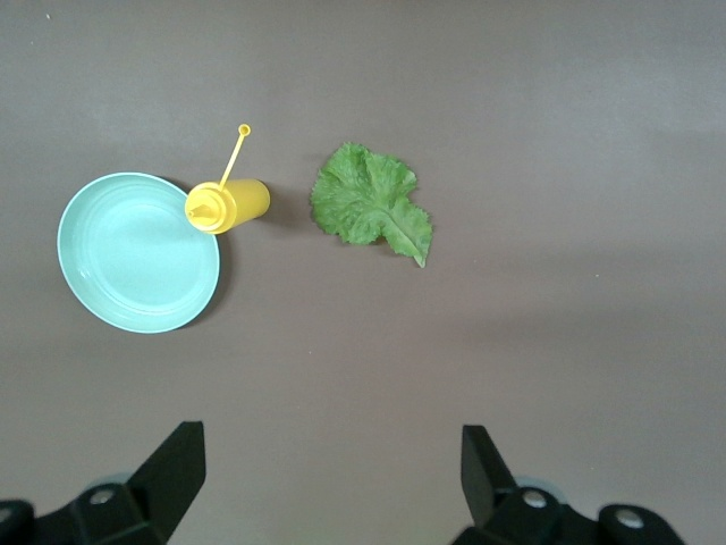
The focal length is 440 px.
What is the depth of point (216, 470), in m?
0.626
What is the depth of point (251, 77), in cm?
50.7
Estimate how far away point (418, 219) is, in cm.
53.1
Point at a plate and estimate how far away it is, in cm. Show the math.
Location: (140, 267)
Edge pixels: (89, 184), (184, 323)
Span in the image = √((184 − 89)² + (323 − 184)²) = 168 px
Real span ≈ 20.0 cm
Depth = focal length × real span / span in the image = 440 × 20.0 / 168 = 52.4 cm
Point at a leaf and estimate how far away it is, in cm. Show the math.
Location: (359, 199)
Edge pixels: (316, 181), (428, 218)
Span in the image = √((428 − 316)² + (218 − 181)²) = 118 px
Real span ≈ 14.2 cm
Depth = focal length × real span / span in the image = 440 × 14.2 / 118 = 52.9 cm
